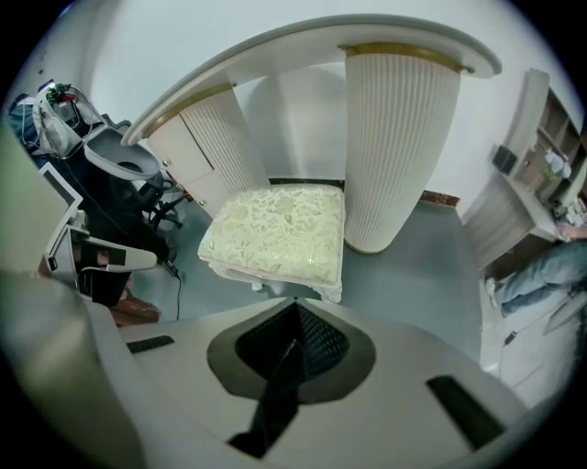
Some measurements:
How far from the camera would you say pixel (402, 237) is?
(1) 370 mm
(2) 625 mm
(2)

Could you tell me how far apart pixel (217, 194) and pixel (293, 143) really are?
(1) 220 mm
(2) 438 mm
(2)

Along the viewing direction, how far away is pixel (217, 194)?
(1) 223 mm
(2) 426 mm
(2)

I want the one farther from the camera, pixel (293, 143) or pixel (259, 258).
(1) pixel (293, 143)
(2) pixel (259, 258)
(1)

